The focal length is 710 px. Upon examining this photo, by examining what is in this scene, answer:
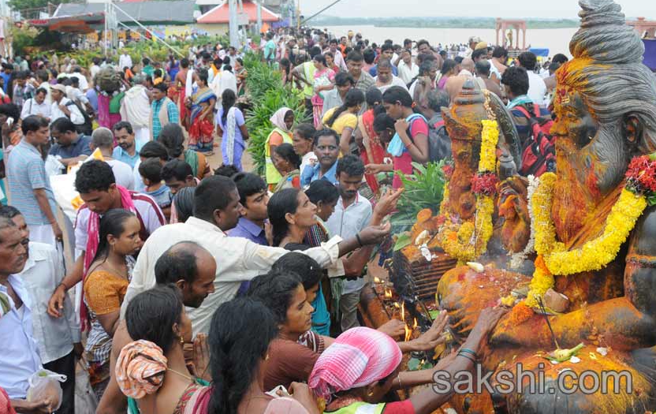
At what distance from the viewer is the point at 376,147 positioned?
8.09m

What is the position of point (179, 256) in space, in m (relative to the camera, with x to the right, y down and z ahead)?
(-0.73, 0.25, 3.49)

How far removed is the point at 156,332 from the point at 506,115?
2956mm

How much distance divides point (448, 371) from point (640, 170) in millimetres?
1240

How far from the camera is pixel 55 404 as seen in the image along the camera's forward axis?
366 cm

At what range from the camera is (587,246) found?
133 inches

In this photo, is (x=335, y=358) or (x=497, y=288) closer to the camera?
(x=335, y=358)

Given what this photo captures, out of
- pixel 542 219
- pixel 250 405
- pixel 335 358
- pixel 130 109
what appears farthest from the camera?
pixel 130 109

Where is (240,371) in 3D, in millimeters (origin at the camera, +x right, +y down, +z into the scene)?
(-313, 584, 2519)

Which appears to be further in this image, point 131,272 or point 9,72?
point 9,72

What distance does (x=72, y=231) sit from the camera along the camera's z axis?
714 centimetres

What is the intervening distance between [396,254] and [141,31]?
45.4 meters

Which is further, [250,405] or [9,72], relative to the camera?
[9,72]

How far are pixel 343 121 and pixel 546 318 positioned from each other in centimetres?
548

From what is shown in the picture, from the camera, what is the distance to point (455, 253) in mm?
4887

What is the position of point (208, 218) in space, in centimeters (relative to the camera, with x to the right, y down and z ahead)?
(-71, 7, 422)

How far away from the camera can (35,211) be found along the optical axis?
23.6 ft

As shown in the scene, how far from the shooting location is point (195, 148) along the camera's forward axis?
567 inches

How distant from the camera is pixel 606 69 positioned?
11.2 ft

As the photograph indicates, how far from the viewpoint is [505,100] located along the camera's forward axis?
28.1ft

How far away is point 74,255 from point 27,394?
2804 millimetres

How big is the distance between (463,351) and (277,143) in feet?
17.8

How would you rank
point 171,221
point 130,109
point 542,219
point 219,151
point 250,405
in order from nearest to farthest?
point 250,405 < point 542,219 < point 171,221 < point 130,109 < point 219,151
